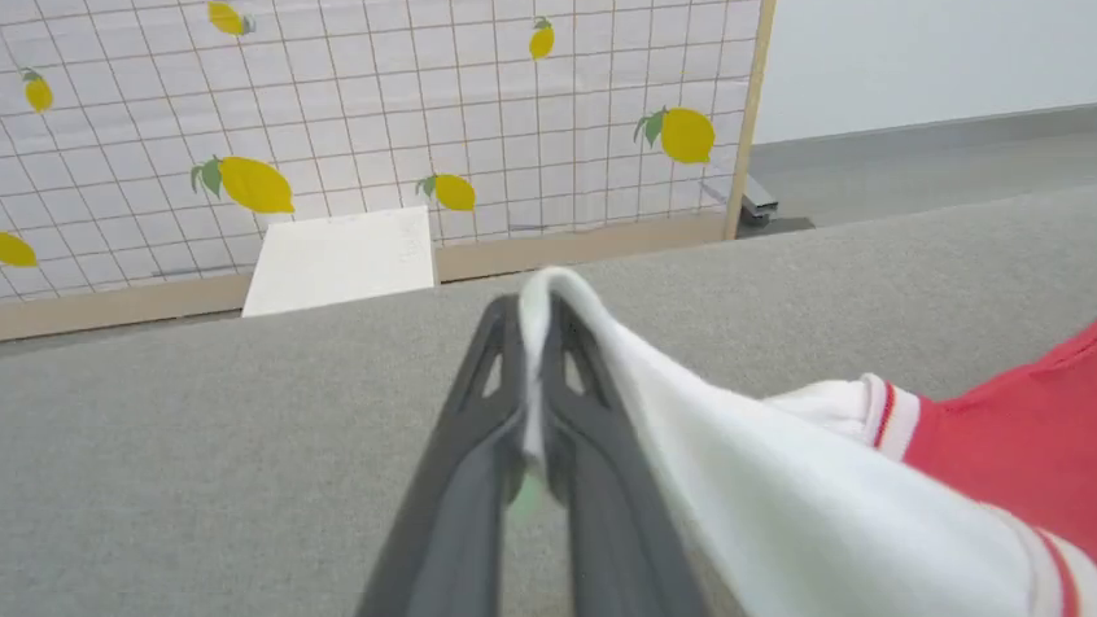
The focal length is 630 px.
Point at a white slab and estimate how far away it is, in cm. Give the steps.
Location: (349, 257)
Edges: (255, 271), (432, 248)
Size in the image = √((432 - 255)² + (271 - 248)²) = 178 px
Actual size ≈ 21.9 cm
Depth = focal length × actual size / size in the image = 630 × 21.9 / 178 = 77.5 cm
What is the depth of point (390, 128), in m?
0.80
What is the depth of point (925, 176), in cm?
112.3
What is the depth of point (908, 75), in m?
1.08
